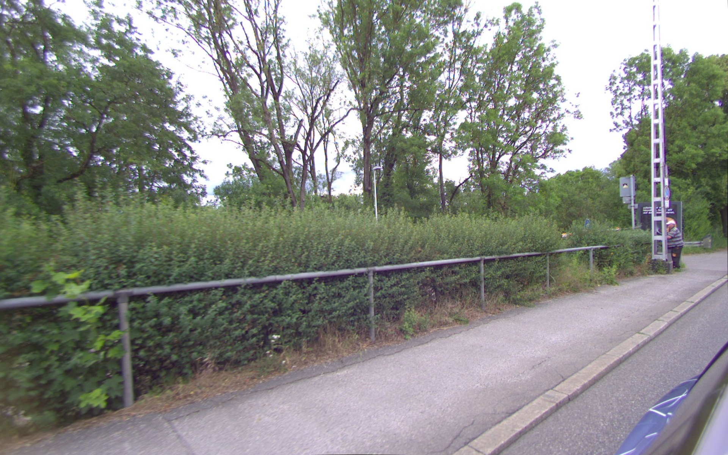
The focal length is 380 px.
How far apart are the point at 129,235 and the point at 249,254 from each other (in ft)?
3.44

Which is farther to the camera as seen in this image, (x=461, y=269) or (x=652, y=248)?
(x=652, y=248)

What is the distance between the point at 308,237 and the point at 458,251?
270 centimetres

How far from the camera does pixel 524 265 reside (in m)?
7.15

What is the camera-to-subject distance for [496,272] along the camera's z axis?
6.41 metres

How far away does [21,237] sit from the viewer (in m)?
2.68

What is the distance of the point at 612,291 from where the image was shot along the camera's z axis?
8247 millimetres

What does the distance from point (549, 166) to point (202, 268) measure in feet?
105

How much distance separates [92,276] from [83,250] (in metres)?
0.20

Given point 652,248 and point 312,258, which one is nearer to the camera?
point 312,258

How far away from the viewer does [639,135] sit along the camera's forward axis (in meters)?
28.6

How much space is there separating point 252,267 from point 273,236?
0.55 metres

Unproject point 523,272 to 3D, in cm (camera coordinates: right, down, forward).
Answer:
(320, 91, 732)

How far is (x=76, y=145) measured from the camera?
17.0 meters

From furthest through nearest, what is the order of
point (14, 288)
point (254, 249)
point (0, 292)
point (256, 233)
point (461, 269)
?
point (461, 269)
point (256, 233)
point (254, 249)
point (14, 288)
point (0, 292)

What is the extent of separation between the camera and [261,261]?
12.0 feet

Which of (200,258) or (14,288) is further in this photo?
(200,258)

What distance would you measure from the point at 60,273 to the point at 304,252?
6.92 feet

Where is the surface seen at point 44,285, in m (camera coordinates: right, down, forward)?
(-2.20, 0.42, 2.63)

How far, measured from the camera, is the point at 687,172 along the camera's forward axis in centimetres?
2914

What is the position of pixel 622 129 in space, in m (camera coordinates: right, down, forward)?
(21.62, -7.45, 30.92)

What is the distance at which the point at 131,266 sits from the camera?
3000 mm

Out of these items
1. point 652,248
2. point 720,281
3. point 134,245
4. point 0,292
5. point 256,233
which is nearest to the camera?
point 0,292
